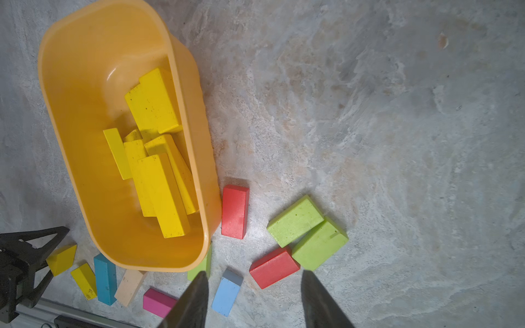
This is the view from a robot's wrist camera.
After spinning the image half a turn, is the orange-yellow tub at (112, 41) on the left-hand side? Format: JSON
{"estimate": "no"}

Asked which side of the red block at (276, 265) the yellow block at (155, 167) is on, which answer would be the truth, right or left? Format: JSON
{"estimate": "left"}

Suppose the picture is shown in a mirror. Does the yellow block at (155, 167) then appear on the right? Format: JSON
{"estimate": "yes"}

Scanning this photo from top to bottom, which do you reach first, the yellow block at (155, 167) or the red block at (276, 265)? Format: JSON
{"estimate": "the yellow block"}

